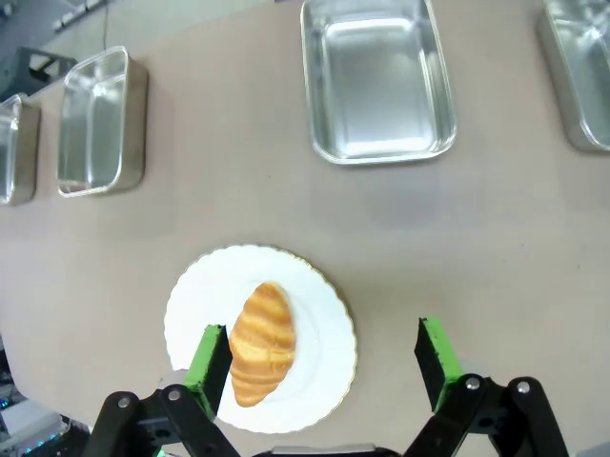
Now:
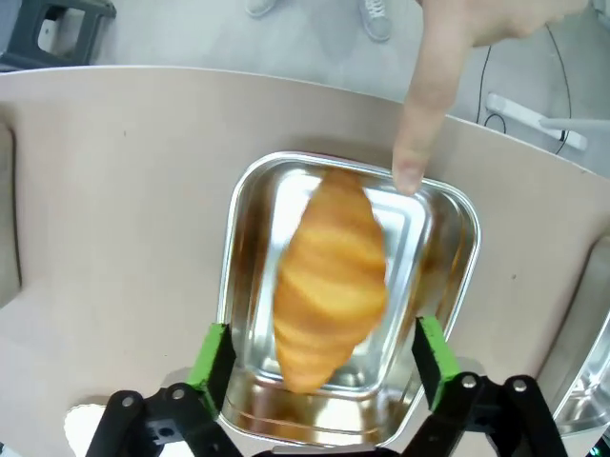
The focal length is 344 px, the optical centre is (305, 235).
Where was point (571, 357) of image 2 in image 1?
[564, 80]
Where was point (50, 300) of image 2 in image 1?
[171, 171]
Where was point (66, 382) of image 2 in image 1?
[175, 257]
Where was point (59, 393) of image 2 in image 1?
[165, 279]
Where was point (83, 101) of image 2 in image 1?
[201, 35]
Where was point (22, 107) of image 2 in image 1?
[153, 53]
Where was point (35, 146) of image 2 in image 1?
[166, 69]
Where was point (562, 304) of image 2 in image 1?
[543, 66]
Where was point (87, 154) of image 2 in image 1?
[207, 59]
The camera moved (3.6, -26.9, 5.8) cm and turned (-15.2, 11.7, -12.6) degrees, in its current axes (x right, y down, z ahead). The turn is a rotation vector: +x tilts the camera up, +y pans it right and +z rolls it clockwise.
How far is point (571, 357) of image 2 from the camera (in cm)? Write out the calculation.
In image 1: (564, 80)
Lens distortion: too large to triangulate
Depth by eye ≈ 20.4 cm
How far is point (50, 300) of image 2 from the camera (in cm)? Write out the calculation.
In image 1: (171, 171)
Lens distortion: too large to triangulate
Depth by eye ≈ 25.2 cm
